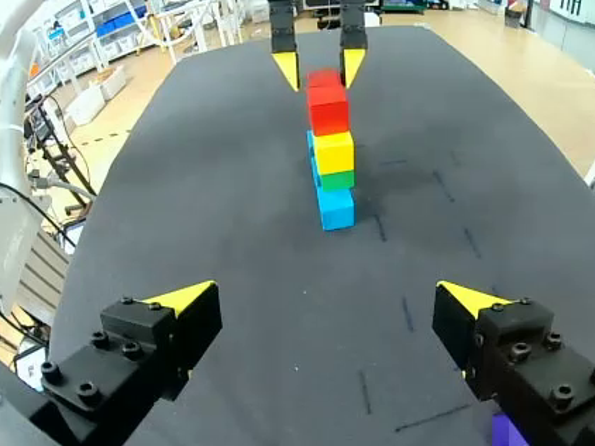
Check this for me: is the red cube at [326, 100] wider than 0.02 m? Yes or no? yes
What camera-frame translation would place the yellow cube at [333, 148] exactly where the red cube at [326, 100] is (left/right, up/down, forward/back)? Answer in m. left: 0.005, up: 0.035, back: 0.013
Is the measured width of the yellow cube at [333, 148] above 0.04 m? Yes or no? no
